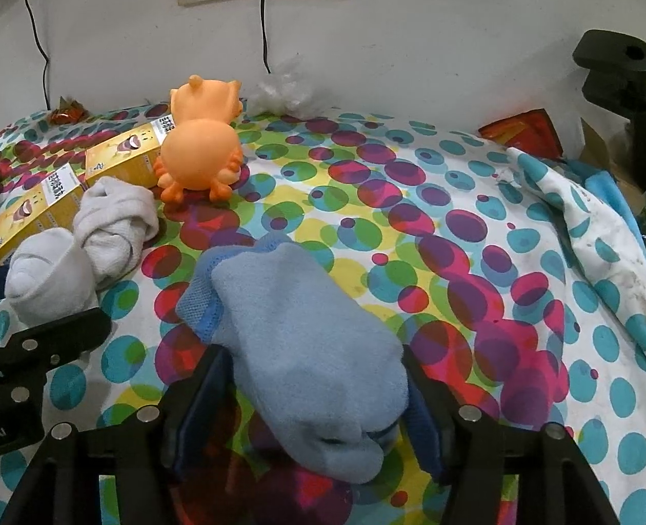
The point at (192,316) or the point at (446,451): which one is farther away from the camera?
Probably the point at (192,316).

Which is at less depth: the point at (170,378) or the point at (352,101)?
The point at (170,378) sits closer.

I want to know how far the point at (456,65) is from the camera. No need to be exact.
0.22 meters.

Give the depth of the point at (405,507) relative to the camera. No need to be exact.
About 0.09 meters from the camera.

